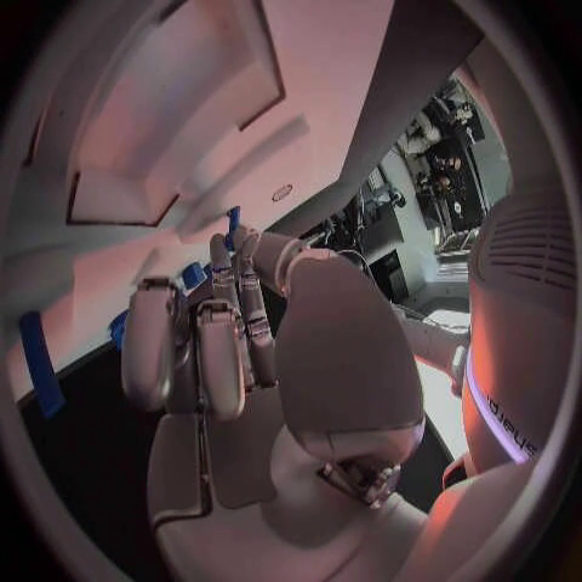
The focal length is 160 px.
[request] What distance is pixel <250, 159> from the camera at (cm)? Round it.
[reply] 8 centimetres
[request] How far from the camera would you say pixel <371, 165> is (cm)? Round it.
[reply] 25 centimetres
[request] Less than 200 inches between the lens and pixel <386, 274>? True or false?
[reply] true
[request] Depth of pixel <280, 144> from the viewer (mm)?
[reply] 87 millimetres
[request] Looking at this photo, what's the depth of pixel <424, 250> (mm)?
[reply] 2482 millimetres
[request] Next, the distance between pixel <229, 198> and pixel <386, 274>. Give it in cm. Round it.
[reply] 329 centimetres
